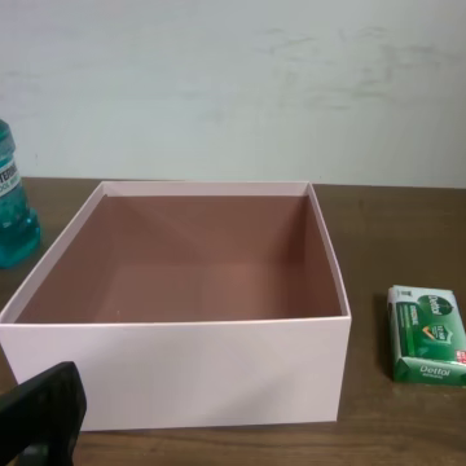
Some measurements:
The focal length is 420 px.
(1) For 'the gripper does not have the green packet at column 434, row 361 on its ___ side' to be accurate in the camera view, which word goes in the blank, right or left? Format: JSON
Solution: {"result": "left"}
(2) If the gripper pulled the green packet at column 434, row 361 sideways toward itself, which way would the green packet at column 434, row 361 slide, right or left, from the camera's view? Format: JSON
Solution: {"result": "left"}
